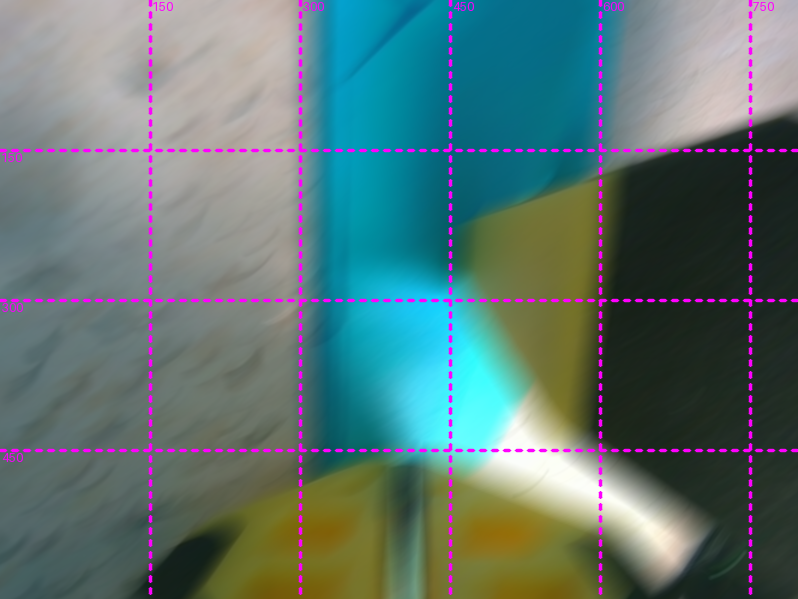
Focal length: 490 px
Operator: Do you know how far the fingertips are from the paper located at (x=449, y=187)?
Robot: around 57 mm
